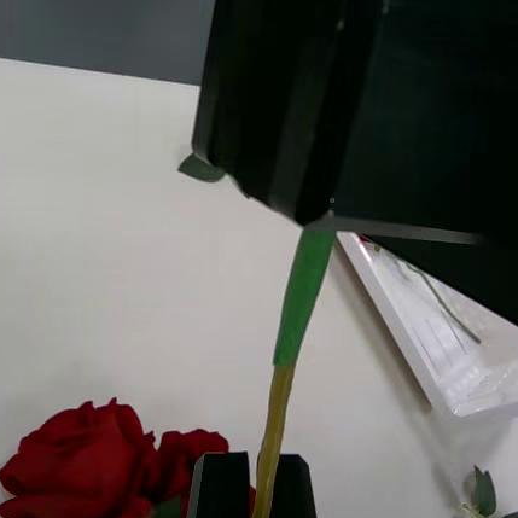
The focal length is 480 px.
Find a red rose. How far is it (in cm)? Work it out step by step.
Pixel: (85, 476)
Edge pixels: (2, 468), (147, 478)
Size in pixels = √((147 - 2)² + (478 - 468)²) = 145 px
Physical size ≈ 7.7 cm
Depth = focal length · physical size / size in pixels = 480 · 7.7 / 145 = 25.5 cm
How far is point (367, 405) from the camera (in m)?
0.515
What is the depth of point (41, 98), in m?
0.456
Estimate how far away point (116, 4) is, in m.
2.155
